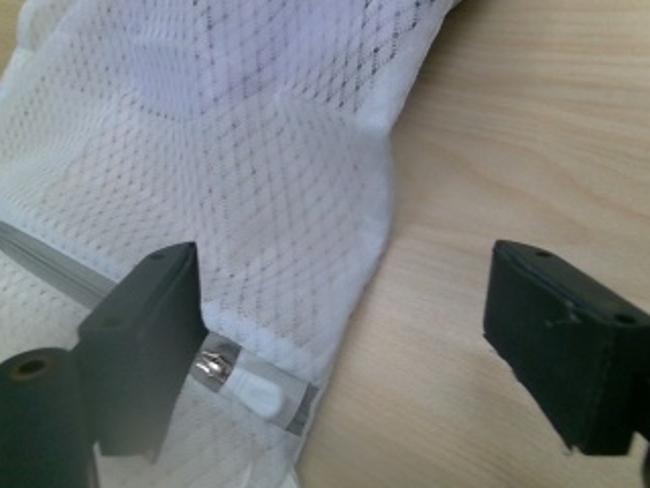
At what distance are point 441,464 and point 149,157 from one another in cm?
18.4

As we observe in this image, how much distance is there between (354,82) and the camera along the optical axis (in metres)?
0.165

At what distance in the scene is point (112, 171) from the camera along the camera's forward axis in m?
0.221

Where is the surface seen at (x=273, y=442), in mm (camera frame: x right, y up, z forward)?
(-18, -70, 154)

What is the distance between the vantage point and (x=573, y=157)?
0.166 metres

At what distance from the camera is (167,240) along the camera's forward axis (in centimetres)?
19.3

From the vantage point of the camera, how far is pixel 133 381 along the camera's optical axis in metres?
0.065

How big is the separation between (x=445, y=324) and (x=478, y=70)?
0.368 feet

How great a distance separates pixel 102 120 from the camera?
236 millimetres

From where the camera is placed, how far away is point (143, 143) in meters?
0.221

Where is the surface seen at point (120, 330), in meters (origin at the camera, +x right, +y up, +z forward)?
(-0.030, -0.013, 0.064)

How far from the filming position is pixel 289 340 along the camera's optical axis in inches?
6.42

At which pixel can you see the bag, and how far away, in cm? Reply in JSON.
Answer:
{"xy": [230, 131], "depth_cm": 19.3}

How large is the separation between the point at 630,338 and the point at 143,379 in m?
0.074

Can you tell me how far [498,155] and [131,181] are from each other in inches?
6.65

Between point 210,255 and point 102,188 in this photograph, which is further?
point 102,188

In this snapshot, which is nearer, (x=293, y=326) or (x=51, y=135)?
(x=293, y=326)

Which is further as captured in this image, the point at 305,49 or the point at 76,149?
the point at 76,149
